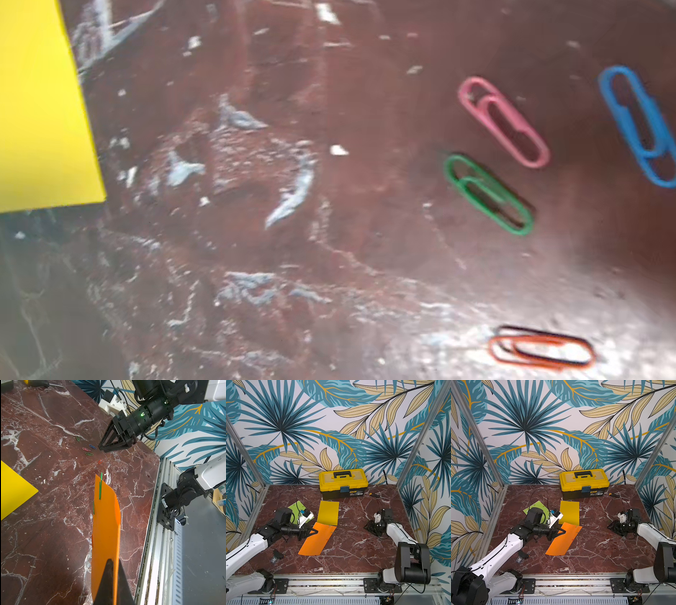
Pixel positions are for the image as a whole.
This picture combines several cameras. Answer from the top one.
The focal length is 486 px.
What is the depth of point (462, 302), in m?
0.143
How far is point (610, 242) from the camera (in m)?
0.119
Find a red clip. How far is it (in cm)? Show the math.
Pixel: (541, 347)
Edge pixels: (487, 341), (596, 356)
Size in the image = √((596 - 487)² + (356 - 341)²) = 110 px
Actual size ≈ 2.9 cm
Depth = focal length × actual size / size in the image = 486 × 2.9 / 110 = 12.8 cm
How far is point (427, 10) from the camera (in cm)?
13.3
